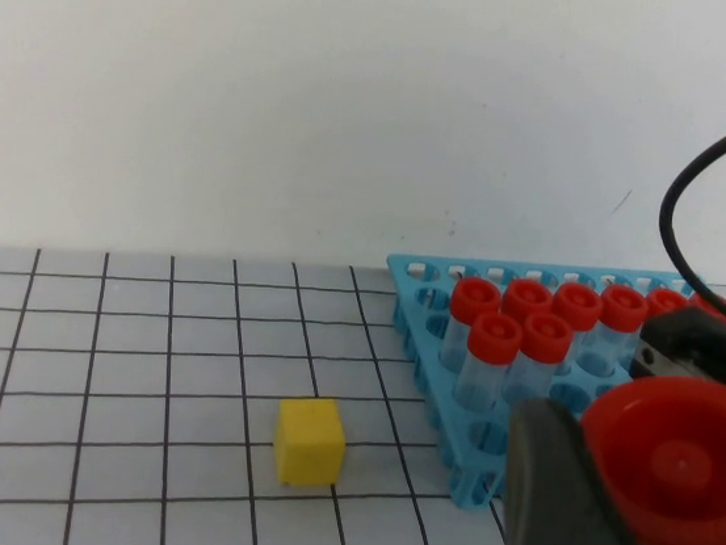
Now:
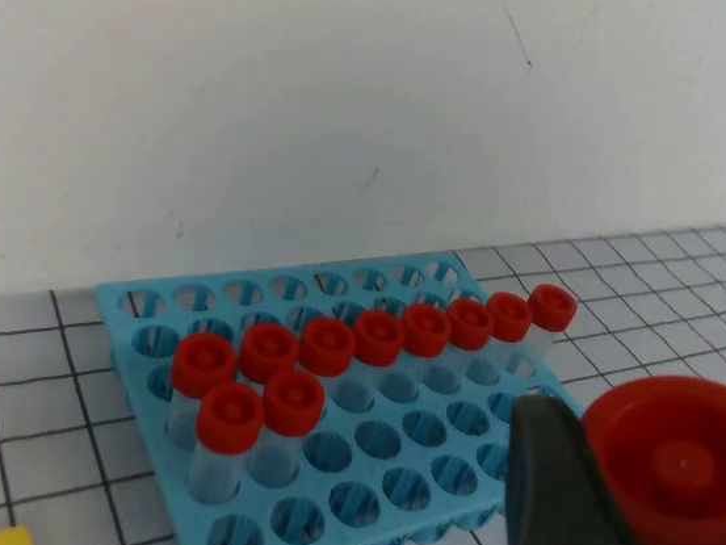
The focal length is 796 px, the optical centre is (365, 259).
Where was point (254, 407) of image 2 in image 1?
[514, 331]
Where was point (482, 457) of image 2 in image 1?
hidden
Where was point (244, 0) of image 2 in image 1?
[531, 35]
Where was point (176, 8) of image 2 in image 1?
[476, 40]
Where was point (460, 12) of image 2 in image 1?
[720, 51]
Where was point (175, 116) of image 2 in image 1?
[464, 127]
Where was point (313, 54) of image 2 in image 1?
[582, 82]
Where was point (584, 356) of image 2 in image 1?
out of view
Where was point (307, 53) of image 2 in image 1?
[578, 81]
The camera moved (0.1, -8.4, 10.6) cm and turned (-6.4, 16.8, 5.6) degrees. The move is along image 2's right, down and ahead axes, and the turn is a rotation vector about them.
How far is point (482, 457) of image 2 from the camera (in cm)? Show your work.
Match in image 1: hidden, so can't triangulate
Depth by eye ≈ 47.0 cm
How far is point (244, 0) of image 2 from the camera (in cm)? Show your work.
Match in image 1: (531, 35)
Lens distortion: small
Corrected for the turn = (531, 35) rotated by (6.4, -16.8, -5.6) degrees = (269, -65)
Shift in y = -65 - 0 = -65 px
Pixels from centre = -65 - 259 = -324 px
Depth = (focal length × move down - pixels from centre × move ahead) / shift = (796 × (-8.4) - (-324) × 10.6) / (-65) = (-6686.4 - (-3434.4)) / (-65) = -3252 / (-65) = 50.0 cm
